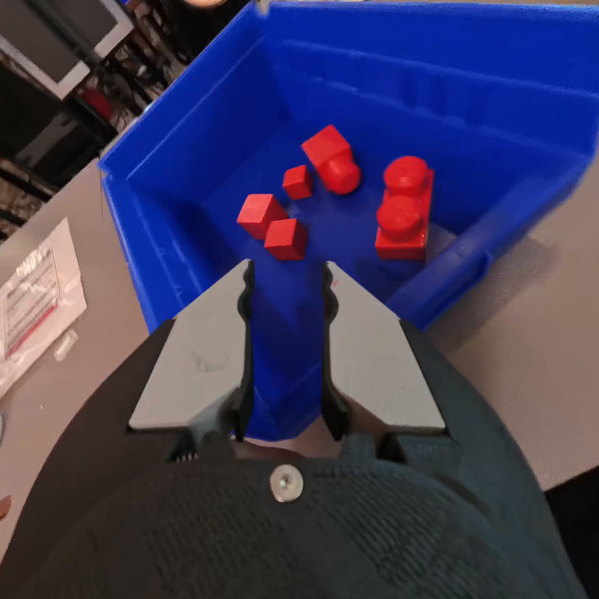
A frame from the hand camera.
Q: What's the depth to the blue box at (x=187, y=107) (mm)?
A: ~249 millimeters
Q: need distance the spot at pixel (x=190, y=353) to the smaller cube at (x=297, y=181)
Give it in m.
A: ~0.192 meters
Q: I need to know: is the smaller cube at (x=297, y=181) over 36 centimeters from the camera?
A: no
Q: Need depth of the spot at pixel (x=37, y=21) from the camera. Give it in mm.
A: ~501 millimeters
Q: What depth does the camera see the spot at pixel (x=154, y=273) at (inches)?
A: ~6.9 inches
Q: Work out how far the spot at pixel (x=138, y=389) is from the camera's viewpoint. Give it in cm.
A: ~7.0 centimeters
